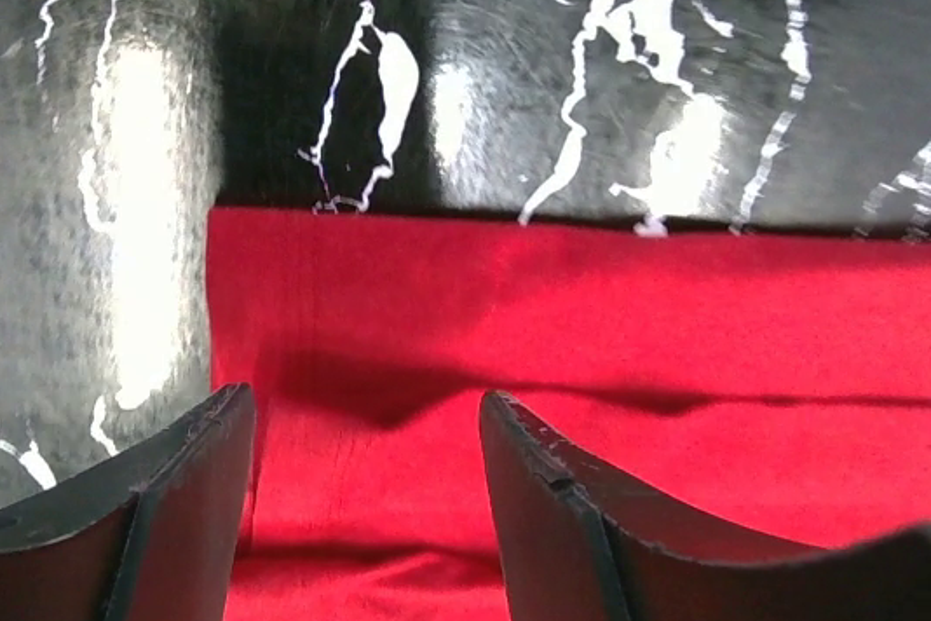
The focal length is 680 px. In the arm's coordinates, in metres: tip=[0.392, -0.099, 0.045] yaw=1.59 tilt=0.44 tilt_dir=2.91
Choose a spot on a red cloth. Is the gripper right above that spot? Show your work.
Red cloth: pixel (747, 372)
Going straight down, the gripper lands at: (355, 349)
Gap right in the image ≈ 0.109 m
Gap up in the image ≈ -0.010 m
Image right, in the arm's axes = (cos(yaw), sin(yaw)) = (cos(1.59), sin(1.59)) = (-0.019, 1.000)
Image up, in the arm's axes = (-sin(yaw), cos(yaw)) = (-1.000, -0.019)
Move = gap right * image right + gap up * image up = 0.109 * (-0.019, 1.000) + (-0.010) * (-1.000, -0.019) = (0.008, 0.109) m
Target = tip + move = (0.392, -0.099) + (0.008, 0.109) = (0.400, 0.010) m
Length of the move = sqrt(0.008^2 + 0.109^2) = 0.109 m
Lined up (within 0.02 m)? 0.109 >= 0.02, so no
